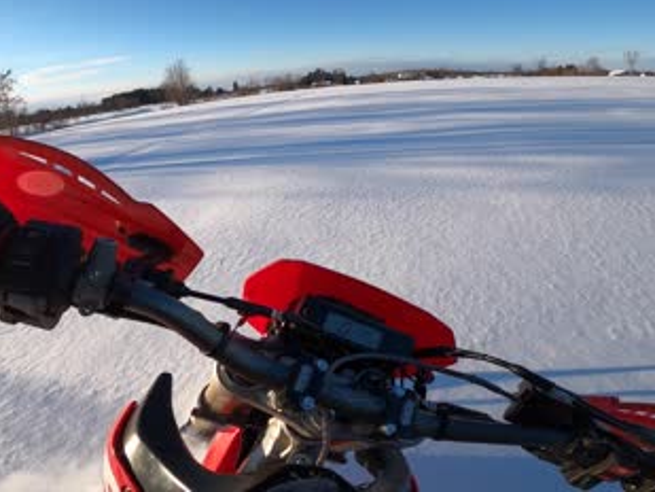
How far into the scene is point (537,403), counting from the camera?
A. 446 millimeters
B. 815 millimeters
B.
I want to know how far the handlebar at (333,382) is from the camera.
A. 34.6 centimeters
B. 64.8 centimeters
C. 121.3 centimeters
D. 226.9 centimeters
B.
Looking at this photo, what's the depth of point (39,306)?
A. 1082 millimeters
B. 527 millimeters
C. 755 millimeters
B.
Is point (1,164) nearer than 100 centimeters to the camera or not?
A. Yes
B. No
A.
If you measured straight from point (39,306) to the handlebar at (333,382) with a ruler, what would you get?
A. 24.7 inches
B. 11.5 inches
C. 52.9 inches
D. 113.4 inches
B.
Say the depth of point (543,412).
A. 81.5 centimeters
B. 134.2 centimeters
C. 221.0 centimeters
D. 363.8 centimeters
A.
